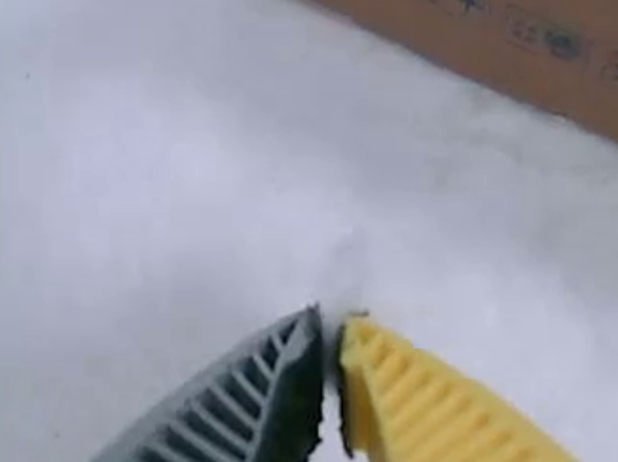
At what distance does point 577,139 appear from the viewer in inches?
7.27

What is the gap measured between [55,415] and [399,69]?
103mm

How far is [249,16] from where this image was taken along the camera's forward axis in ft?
0.684

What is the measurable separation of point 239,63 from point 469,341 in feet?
0.279

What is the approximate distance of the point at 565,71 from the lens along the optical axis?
168mm

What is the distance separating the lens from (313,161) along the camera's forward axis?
0.190 m

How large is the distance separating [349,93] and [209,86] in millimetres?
33

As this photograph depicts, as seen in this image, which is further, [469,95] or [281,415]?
[469,95]

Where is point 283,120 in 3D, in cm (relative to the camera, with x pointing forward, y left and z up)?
(19.5, 0.6, 2.5)

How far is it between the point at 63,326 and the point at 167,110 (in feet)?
0.175

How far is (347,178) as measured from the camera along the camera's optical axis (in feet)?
0.615

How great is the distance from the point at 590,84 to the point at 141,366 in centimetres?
10.6

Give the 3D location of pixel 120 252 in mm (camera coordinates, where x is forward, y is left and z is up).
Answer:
(187, 40, -4)

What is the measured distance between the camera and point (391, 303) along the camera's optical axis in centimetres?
17.5

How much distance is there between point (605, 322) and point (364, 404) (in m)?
0.075

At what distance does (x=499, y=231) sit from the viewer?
17.9cm

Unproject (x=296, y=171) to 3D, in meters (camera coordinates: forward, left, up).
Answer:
(0.190, 0.003, 0.013)

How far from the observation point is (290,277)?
18.0 centimetres

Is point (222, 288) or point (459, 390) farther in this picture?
point (222, 288)

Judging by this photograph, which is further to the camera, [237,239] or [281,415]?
[237,239]

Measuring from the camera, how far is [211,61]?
20.4 centimetres
